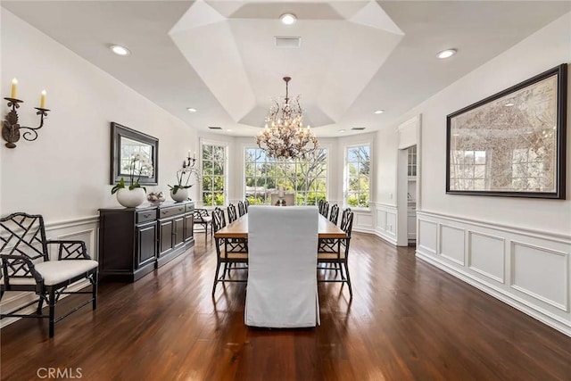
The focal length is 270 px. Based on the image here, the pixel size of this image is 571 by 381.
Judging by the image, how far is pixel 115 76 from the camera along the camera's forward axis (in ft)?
11.5

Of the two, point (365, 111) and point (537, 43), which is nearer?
point (537, 43)

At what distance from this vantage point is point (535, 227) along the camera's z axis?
2.54 meters

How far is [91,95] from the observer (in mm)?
3219

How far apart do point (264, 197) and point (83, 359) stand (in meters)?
5.89

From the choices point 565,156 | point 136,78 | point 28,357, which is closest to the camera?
point 28,357

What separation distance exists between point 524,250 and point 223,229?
9.90 feet

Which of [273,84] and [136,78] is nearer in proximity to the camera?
[136,78]

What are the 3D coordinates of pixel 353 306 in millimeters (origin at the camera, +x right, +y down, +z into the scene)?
(680, 1156, 2691)

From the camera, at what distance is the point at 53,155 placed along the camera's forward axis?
271 centimetres

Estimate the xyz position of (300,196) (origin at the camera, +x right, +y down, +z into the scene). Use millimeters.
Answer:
(417, 177, 7648)

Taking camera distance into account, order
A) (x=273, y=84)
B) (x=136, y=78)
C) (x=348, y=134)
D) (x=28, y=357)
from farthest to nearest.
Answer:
1. (x=348, y=134)
2. (x=273, y=84)
3. (x=136, y=78)
4. (x=28, y=357)

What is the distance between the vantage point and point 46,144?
2637mm

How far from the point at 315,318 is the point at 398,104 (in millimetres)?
3861

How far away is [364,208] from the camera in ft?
23.3

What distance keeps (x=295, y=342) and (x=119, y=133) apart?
11.4 feet

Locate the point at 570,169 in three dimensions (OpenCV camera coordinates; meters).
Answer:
(2.36, -0.18, 2.24)

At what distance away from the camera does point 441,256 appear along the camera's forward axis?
4.02 meters

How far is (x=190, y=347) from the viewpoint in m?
1.98

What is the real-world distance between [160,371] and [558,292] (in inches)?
126

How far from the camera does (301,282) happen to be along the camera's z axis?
2246mm

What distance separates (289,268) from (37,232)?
2.34 m
